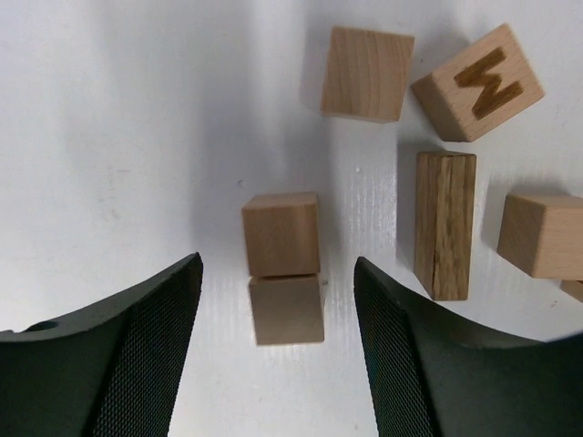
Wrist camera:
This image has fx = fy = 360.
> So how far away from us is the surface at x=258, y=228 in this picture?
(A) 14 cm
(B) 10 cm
A
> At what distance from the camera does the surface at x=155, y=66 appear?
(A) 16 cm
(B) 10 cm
A
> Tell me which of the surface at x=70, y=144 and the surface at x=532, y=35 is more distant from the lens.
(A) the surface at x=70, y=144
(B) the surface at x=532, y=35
A
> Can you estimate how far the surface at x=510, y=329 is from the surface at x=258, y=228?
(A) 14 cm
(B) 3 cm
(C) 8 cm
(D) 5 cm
A
